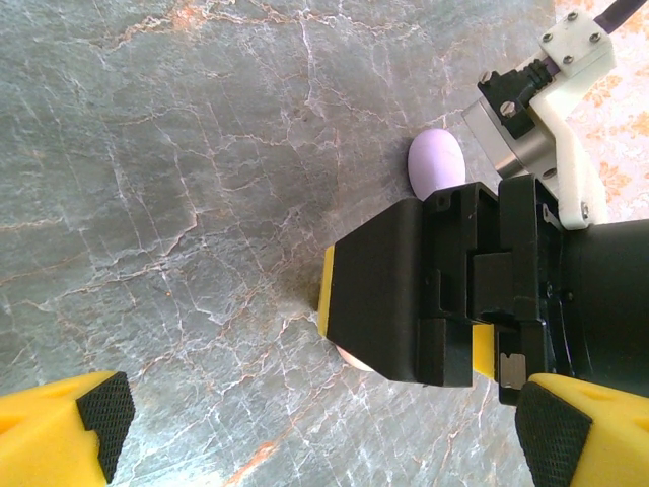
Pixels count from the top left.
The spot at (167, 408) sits 13.1 centimetres from the camera.
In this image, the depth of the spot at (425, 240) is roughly 13.2 centimetres.
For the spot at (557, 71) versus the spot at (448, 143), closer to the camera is the spot at (557, 71).
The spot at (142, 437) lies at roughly 12.5 centimetres from the camera.
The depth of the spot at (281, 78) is 17.6 centimetres.
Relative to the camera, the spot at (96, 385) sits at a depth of 8.1 centimetres.
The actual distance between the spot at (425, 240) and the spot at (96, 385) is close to 10.0 centimetres.
